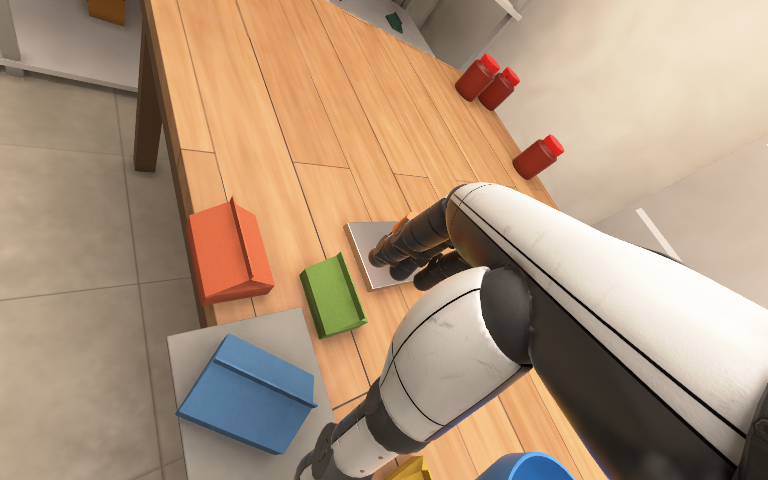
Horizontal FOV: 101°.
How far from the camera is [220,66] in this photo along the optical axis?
64.7 centimetres

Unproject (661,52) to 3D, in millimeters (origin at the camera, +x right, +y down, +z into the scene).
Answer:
(1528, -1032, 1742)

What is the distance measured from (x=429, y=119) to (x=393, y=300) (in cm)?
77.0

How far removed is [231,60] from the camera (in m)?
0.68

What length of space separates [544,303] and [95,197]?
1.61 metres

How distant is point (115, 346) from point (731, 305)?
4.554 ft

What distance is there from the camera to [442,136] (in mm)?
1119

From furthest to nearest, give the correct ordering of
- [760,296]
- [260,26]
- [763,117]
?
[763,117] > [760,296] > [260,26]

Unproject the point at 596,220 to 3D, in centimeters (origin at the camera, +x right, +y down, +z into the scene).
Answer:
(135.2, -12.4, 201.3)

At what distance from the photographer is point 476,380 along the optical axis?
100 millimetres

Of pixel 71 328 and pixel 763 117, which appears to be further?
pixel 763 117

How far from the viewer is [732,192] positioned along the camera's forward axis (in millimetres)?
1345

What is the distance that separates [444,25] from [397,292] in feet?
9.70

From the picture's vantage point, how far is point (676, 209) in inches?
58.16

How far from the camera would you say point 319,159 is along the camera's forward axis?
2.232 ft

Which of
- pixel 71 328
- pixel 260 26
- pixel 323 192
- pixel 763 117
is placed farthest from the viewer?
pixel 763 117

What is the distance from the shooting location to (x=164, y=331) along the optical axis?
3.684ft

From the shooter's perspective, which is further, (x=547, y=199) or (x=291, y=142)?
(x=547, y=199)

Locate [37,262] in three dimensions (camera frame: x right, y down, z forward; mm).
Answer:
(-1117, 72, 1020)

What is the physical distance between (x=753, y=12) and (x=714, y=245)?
114.4cm

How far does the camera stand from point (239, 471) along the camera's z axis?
0.34 m

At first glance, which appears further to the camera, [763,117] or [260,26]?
[763,117]
